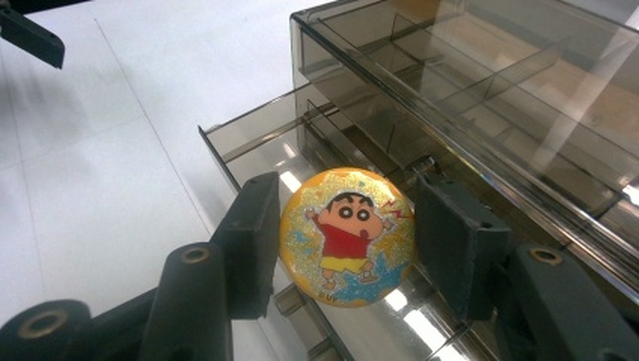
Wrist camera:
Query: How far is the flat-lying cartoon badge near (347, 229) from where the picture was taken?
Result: 85 mm.
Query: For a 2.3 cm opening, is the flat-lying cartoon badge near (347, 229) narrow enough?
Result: Nope.
